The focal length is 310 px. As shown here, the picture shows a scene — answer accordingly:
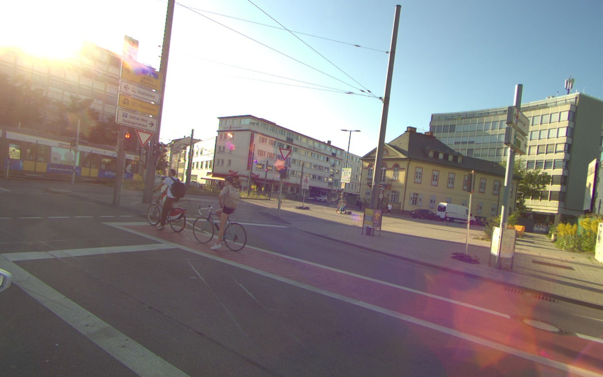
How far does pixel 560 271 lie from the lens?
35.0 feet

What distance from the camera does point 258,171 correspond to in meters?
68.6

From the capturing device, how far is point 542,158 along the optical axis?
67.1 metres

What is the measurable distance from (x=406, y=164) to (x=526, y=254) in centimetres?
3743

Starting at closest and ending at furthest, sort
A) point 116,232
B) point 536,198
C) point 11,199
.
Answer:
point 116,232 → point 11,199 → point 536,198

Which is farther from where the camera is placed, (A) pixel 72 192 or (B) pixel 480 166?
(B) pixel 480 166

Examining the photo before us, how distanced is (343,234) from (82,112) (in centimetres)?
4421

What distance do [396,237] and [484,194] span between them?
4952cm

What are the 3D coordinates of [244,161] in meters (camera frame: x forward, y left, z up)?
(65.38, 12.38, 7.28)

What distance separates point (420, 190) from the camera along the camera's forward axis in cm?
5165

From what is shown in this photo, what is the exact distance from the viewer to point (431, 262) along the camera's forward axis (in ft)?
31.7

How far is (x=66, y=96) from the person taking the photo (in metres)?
45.8

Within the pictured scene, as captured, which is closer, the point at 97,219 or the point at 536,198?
the point at 97,219

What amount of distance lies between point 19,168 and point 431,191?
169 ft

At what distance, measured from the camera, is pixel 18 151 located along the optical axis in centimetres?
2097

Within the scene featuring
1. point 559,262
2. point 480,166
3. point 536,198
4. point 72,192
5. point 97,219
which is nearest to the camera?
point 97,219

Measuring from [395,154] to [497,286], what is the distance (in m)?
46.5

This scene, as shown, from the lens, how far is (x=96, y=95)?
160 feet

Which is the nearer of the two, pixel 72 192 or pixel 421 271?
pixel 421 271

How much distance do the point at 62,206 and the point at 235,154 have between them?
5702 cm

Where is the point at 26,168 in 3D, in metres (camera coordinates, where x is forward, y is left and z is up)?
(21.58, 19.25, 1.88)

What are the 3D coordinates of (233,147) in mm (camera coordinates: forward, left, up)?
(67571, 15043, 10426)

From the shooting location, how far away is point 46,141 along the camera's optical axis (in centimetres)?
2272
